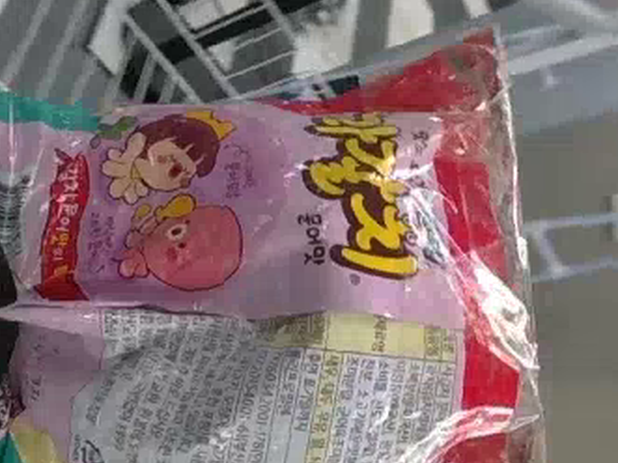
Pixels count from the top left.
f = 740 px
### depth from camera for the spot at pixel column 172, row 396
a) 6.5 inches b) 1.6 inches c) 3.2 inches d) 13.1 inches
a

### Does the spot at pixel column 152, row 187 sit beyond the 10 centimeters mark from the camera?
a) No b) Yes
b

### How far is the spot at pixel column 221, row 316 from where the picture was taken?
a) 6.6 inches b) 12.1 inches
a

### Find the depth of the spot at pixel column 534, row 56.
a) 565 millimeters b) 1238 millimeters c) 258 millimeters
a

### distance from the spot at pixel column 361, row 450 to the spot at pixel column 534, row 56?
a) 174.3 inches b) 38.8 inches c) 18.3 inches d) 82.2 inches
c

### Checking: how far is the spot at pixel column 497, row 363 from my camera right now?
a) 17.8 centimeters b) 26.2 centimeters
a

